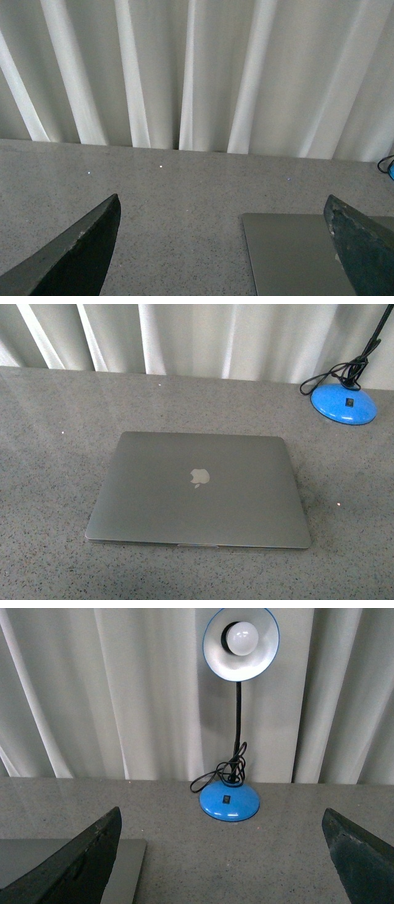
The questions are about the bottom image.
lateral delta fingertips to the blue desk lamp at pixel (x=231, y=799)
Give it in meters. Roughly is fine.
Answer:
0.06m right
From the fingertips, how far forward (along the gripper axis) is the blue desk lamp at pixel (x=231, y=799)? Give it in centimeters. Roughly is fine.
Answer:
34cm
